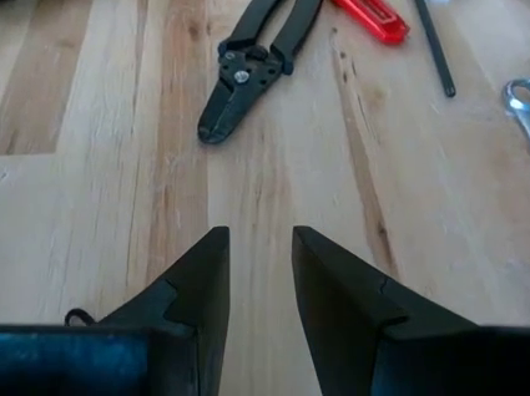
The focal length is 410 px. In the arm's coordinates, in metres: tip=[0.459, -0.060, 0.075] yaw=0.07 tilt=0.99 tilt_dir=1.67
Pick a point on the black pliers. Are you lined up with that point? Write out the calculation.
Black pliers: at (253, 66)
Where the gripper would land if it went straight down: (262, 329)
Offset right in the image: about 0.001 m
Offset up in the image: about 0.158 m
Image right, in the arm's axes = (cos(yaw), sin(yaw)) = (cos(0.07), sin(0.07)) = (0.998, 0.070)
Image up, in the arm's axes = (-sin(yaw), cos(yaw)) = (-0.070, 0.998)
Move = offset right * image right + offset up * image up = 0.001 * (0.998, 0.070) + 0.158 * (-0.070, 0.998) = (-0.010, 0.158) m
Target = tip + move = (0.459, -0.060) + (-0.010, 0.158) = (0.449, 0.098) m
Distance to move = sqrt((-0.010)^2 + 0.158^2) = 0.158 m
Lined up (within 0.02 m)? 0.158 >= 0.02, so no
